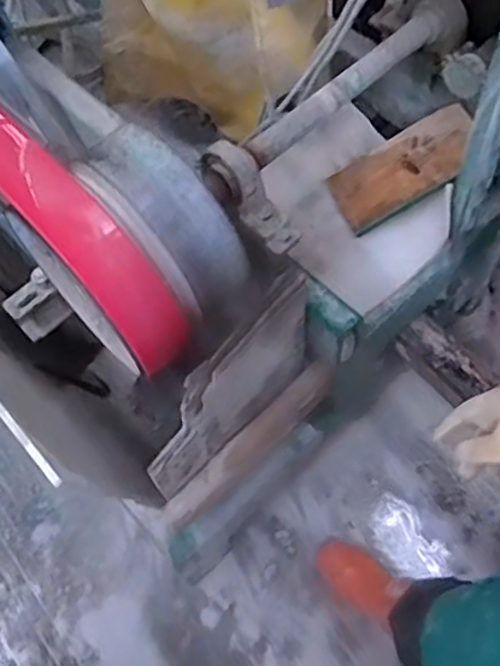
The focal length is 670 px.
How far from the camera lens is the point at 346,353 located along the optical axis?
3.188ft

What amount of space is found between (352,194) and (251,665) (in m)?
0.832

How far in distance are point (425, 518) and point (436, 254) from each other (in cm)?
52.4

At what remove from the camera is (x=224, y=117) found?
4.370ft

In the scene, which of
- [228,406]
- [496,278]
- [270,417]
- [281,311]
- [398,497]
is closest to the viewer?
[281,311]

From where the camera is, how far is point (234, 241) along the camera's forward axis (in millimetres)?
780

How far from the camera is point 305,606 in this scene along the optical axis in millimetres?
1226

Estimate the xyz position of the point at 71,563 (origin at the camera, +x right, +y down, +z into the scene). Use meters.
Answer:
(-0.342, 0.440, 1.297)

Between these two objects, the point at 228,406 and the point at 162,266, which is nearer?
the point at 162,266

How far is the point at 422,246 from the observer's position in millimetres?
1085

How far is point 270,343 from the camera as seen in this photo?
911 millimetres

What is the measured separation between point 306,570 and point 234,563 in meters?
0.134

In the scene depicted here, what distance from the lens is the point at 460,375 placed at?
1085 mm

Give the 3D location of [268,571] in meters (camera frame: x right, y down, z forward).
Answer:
(0.033, 0.439, 1.252)

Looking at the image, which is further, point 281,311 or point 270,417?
point 270,417

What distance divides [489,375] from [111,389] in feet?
2.513

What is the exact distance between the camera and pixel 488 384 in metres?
1.069

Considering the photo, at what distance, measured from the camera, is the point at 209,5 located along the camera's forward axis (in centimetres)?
106.3

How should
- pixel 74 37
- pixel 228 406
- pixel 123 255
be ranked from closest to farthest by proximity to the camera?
pixel 123 255 → pixel 228 406 → pixel 74 37

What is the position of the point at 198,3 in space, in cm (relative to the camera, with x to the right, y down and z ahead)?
(-8.3, -52.7, 105.9)

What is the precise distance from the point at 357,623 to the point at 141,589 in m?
0.395

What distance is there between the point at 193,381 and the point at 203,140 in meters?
1.138

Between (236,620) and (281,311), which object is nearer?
(281,311)
